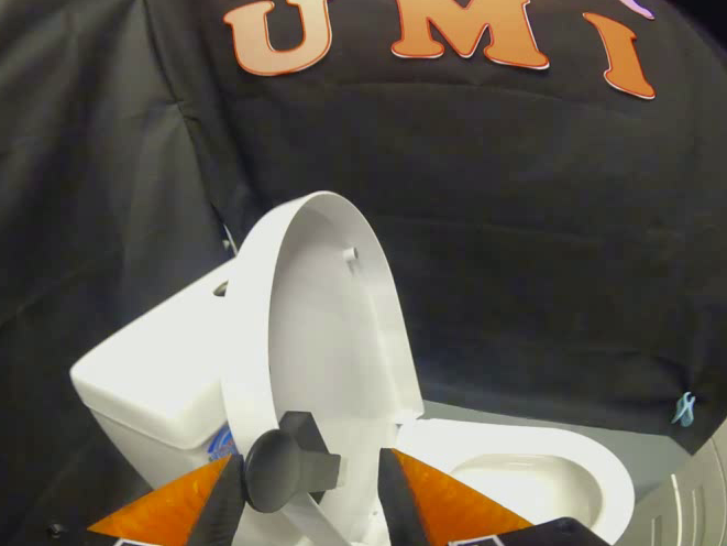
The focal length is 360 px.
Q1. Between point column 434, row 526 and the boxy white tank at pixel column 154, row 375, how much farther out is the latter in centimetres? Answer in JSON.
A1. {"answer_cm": 11.2}

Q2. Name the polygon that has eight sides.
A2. An octagon

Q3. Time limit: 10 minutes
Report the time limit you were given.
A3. 10 minutes

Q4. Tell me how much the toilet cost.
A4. I can't tell the toilet's price from a photo.

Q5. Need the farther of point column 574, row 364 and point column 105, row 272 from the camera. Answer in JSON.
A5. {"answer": "point column 574, row 364"}

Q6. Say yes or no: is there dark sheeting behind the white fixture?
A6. Yes, there is.

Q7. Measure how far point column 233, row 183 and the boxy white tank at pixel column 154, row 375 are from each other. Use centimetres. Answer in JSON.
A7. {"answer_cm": 108.6}

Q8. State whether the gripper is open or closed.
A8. The gripper is open.

